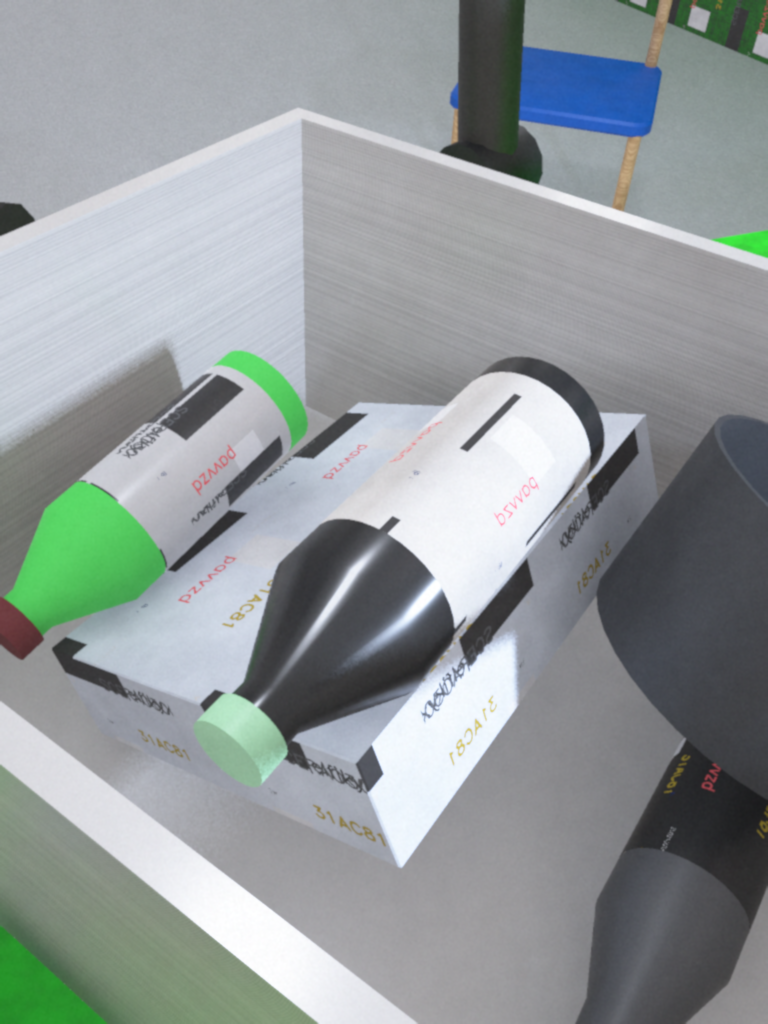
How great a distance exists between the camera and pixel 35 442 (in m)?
0.48

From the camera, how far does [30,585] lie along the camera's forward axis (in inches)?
16.97

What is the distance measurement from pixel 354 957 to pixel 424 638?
180 millimetres

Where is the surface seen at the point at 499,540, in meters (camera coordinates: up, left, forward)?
(-0.011, -0.045, 0.351)

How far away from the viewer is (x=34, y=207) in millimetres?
2487

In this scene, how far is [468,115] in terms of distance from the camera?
65.5cm

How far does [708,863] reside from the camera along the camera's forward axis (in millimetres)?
384

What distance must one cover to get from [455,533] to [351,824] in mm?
125

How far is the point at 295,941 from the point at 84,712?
32.5 cm

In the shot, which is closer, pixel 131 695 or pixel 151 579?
pixel 131 695

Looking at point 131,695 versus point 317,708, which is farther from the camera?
point 131,695

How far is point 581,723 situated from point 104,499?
0.923 ft

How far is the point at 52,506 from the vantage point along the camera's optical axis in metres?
0.45

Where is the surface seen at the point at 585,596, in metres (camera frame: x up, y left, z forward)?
(-0.042, -0.101, 0.455)

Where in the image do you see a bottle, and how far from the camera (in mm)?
(407, 561), 322 mm

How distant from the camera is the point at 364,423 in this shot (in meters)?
0.58

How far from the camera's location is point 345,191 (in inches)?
22.12

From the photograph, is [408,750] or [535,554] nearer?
[408,750]
